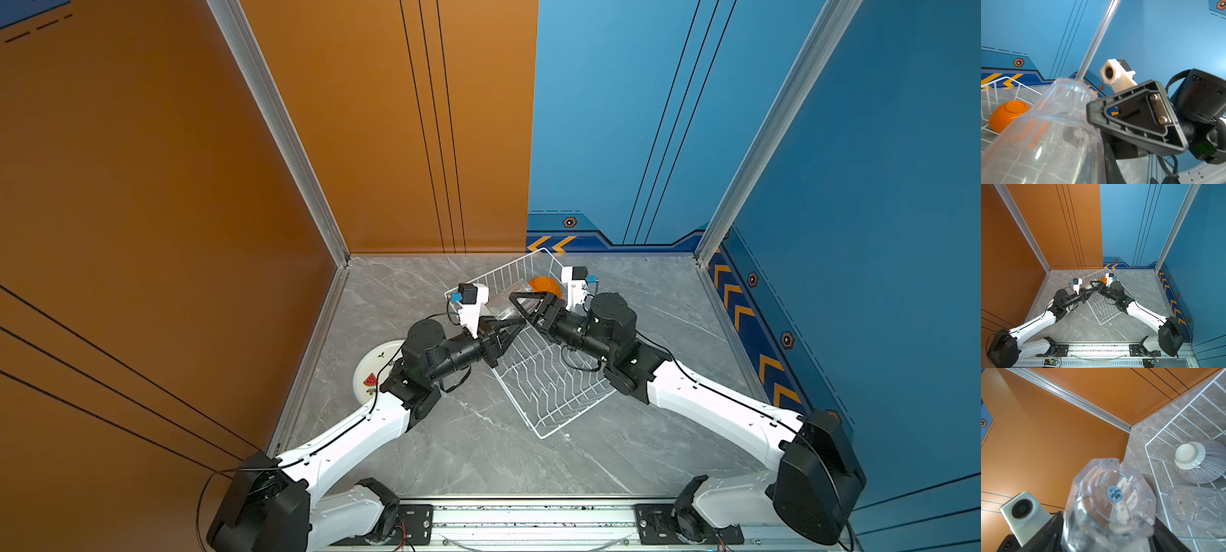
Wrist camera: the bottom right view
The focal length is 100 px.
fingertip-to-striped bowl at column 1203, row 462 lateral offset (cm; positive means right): +23.3
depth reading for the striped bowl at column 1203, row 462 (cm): 23.6
